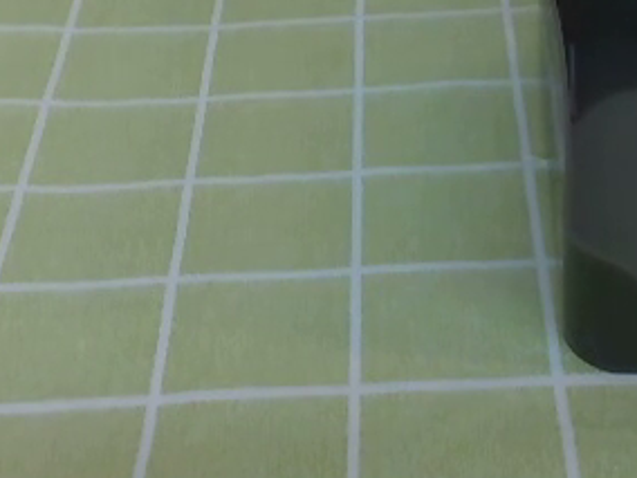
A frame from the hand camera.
Range to the surface at 317,46?
A: 73 centimeters B: 42 centimeters C: 223 centimeters D: 128 centimeters
-> B
Checking: how far is the surface at 478,140 from my camera right now?
A: 80 centimeters B: 38 centimeters
-> B
Distance of the surface at 427,360 from the lens?
A: 18 centimeters B: 102 centimeters C: 57 centimeters D: 32 centimeters
-> D
Depth to the surface at 546,245, please.
A: 100 centimeters B: 171 centimeters C: 59 centimeters D: 35 centimeters
-> D
